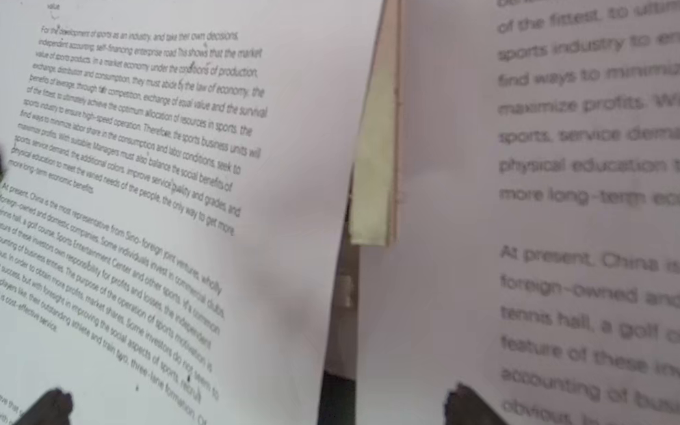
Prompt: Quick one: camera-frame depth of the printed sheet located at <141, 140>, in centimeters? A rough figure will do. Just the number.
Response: 16

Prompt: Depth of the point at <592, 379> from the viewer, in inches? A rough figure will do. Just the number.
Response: 4

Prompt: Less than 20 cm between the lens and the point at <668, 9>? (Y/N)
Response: Y

